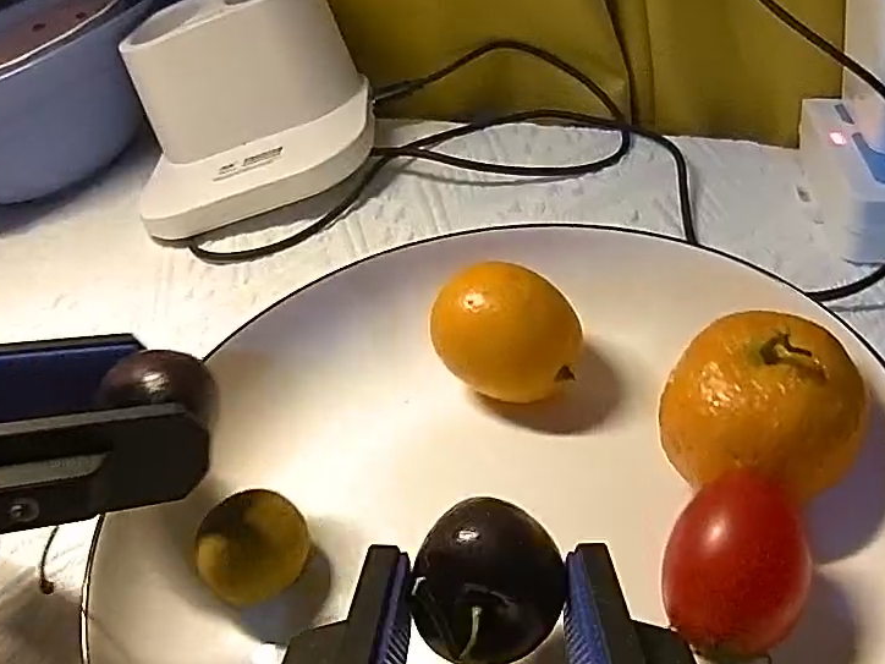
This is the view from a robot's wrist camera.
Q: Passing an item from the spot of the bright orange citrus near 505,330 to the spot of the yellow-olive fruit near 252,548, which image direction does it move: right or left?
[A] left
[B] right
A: [A]
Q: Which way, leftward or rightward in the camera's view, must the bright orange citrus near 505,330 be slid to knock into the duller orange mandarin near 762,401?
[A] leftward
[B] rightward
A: [B]
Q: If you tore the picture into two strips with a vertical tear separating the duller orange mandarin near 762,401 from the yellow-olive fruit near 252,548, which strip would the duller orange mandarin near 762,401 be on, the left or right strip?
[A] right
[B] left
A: [A]
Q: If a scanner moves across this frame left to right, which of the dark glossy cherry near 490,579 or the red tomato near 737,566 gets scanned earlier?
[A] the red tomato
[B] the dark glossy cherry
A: [B]
